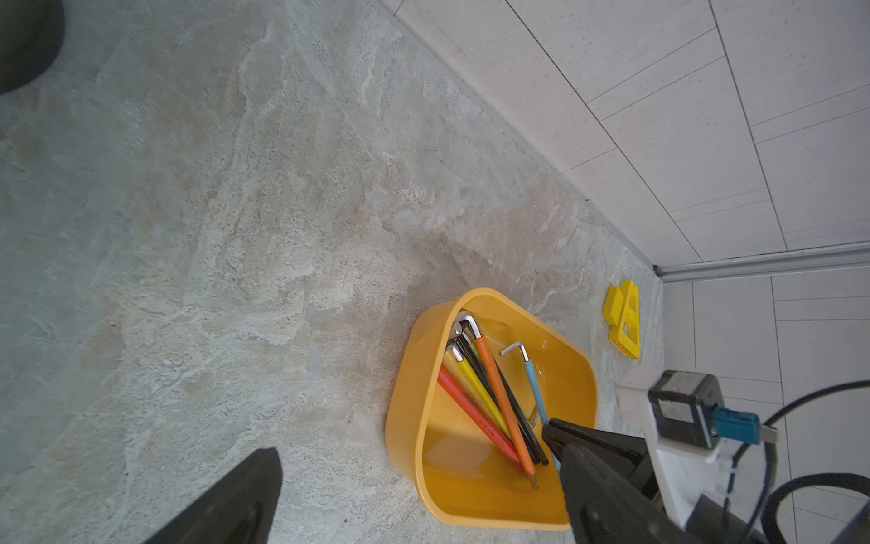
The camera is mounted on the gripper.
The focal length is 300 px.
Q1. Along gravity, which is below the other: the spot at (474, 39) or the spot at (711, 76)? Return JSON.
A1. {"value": "spot at (474, 39)"}

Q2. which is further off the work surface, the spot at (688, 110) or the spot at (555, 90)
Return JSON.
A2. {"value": "spot at (688, 110)"}

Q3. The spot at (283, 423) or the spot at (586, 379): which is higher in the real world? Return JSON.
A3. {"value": "spot at (586, 379)"}

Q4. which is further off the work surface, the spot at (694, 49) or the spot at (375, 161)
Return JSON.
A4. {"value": "spot at (694, 49)"}

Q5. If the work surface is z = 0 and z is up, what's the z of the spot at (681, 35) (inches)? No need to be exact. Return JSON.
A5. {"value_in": 7}

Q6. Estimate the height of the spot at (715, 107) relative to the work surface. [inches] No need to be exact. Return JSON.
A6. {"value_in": 7}

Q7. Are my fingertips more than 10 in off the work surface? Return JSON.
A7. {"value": false}

